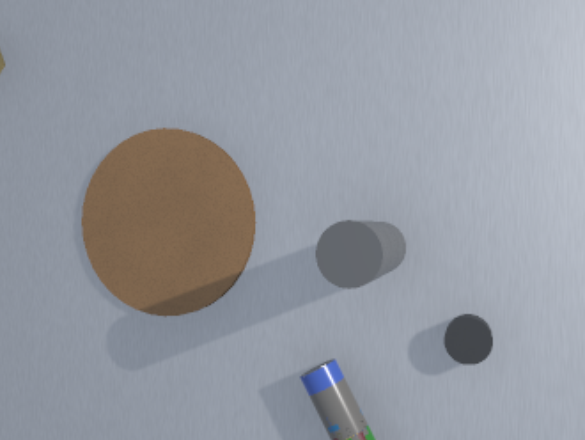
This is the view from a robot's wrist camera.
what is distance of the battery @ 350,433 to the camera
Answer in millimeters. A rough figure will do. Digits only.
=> 268
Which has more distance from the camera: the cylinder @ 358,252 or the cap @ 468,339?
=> cap
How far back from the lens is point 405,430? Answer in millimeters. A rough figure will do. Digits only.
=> 279
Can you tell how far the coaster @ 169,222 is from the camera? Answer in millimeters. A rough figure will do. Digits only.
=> 310
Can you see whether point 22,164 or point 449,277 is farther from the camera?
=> point 22,164
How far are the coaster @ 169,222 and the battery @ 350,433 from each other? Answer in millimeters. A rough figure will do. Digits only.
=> 133
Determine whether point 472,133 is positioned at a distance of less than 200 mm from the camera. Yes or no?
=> no
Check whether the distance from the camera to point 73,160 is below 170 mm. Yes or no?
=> no
